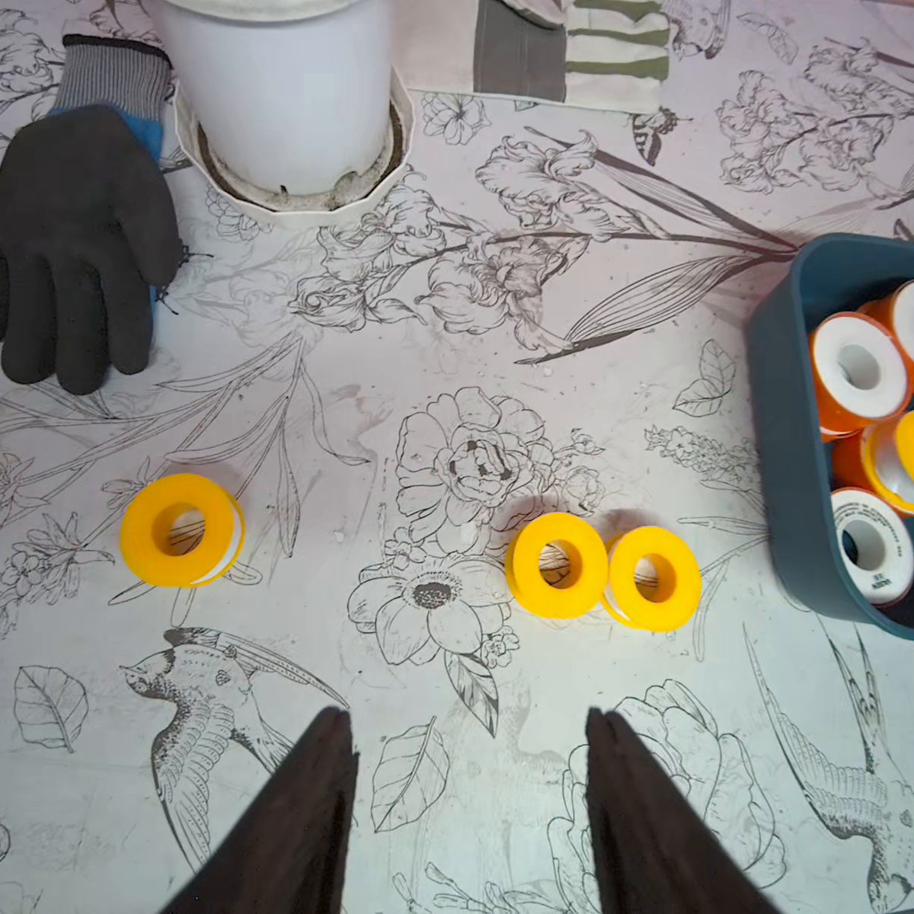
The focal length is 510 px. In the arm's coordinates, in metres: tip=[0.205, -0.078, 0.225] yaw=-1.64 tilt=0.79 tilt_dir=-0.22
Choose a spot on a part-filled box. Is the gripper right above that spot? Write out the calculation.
Part-filled box: pixel (784, 411)
Going straight down, the gripper lands at: (419, 659)
Gap right in the image ≈ 0.230 m
Gap up in the image ≈ 0.141 m
Image right, in the arm's axes = (cos(yaw), sin(yaw)) = (cos(-1.64), sin(-1.64)) = (-0.069, -0.998)
Image up, in the arm's axes = (-sin(yaw), cos(yaw)) = (0.998, -0.069)
Move = gap right × image right + gap up × image up = 0.230 × (-0.069, -0.998) + 0.141 × (0.998, -0.069) = (0.125, -0.239) m
Target = tip + move = (0.205, -0.078) + (0.125, -0.239) = (0.330, -0.317) m
Distance to move = √(0.125² + (-0.239)²) = 0.270 m
Lined up (within 0.02 m)? 0.270 ≥ 0.02, so no
